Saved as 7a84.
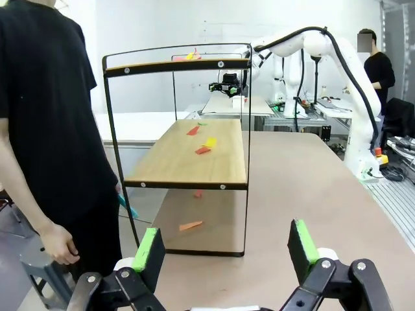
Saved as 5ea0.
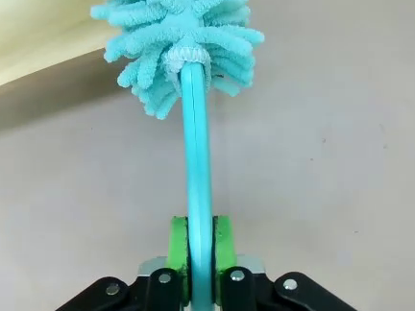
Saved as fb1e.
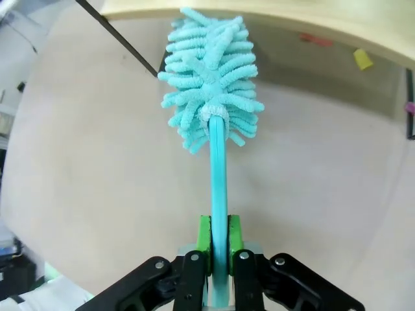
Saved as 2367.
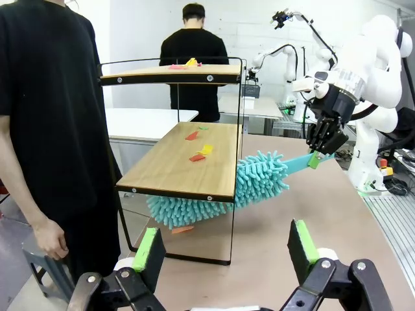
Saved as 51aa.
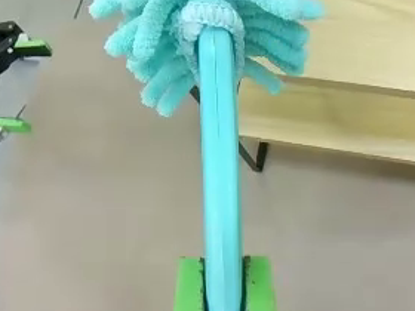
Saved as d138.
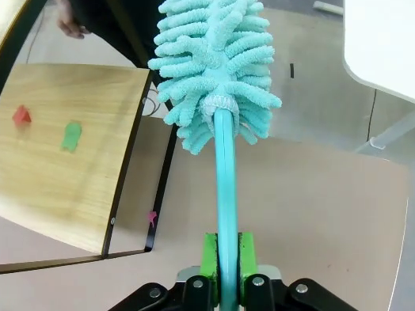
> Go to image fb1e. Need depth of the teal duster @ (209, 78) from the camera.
Close to 0.138 m.
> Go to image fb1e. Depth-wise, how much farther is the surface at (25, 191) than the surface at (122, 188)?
by 0.115 m
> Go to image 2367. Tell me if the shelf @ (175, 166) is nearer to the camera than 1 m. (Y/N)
Y.
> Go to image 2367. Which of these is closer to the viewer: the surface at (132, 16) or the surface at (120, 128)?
The nearer one is the surface at (120, 128).
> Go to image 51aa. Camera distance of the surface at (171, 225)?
Estimated at 0.745 m.
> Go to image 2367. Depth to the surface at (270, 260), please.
It's about 0.433 m away.
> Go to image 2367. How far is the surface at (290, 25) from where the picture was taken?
Maybe 2.909 m.
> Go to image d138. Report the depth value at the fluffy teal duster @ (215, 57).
The camera is 0.137 m from the fluffy teal duster @ (215, 57).
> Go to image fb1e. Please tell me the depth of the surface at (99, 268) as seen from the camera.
The camera is 0.370 m from the surface at (99, 268).
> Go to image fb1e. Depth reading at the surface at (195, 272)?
Looks like 0.089 m.
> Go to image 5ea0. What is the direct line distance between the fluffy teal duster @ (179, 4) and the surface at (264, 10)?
Roughly 0.273 m.
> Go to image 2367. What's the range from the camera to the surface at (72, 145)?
About 0.518 m from the camera.
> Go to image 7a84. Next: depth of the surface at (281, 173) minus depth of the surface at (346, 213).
That's about 0.203 m.
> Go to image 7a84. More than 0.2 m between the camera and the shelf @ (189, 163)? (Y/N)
Y.
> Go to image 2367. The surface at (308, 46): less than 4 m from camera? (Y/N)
Y.
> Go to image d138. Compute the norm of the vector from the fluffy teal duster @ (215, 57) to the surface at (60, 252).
Looks like 0.456 m.
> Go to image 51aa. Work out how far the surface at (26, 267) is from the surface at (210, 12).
Just about 0.771 m.
